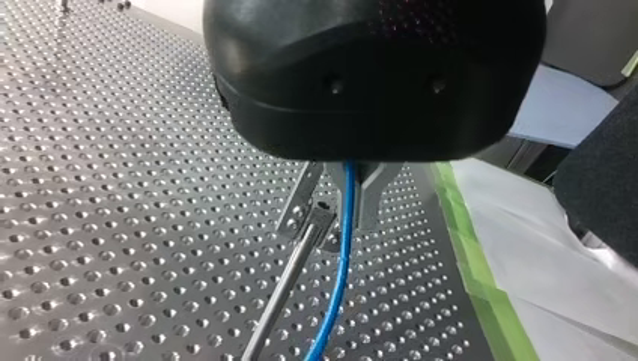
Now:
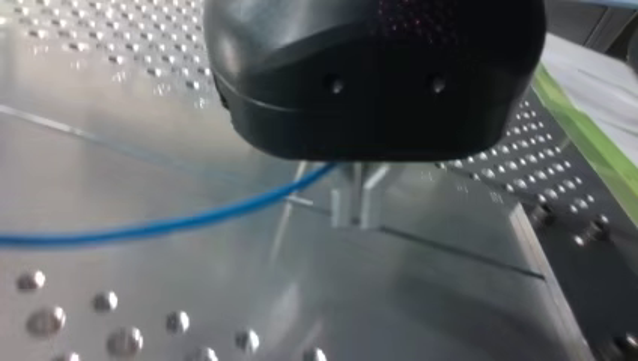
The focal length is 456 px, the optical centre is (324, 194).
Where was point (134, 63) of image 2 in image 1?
[47, 333]
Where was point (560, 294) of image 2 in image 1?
out of view
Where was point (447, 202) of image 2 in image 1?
out of view
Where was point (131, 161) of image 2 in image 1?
out of view
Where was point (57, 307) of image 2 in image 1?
out of view
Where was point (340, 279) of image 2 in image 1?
out of view
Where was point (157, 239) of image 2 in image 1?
out of view
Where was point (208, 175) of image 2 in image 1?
out of view
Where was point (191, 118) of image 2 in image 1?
out of view
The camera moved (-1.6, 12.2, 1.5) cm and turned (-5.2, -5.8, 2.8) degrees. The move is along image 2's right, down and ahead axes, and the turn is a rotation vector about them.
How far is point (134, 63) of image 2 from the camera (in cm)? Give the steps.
In image 1: (47, 333)
Lens distortion: small
Corrected for the turn = (47, 333) rotated by (5.2, 5.8, -2.8) degrees = (118, 294)
Shift in y = 294 - 63 = 231 px
Pixels from centre = 294 - 194 = 100 px
Depth = (focal length * move down - pixels from centre * move ahead) / shift = (456 * 12.2 - 100 * 1.5) / 231 = (5563.2 - 150) / 231 = 5413.2 / 231 = 23.4 cm
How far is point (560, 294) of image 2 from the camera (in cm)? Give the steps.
In image 1: out of view, so can't triangulate
Estimated depth ≈ 18.7 cm
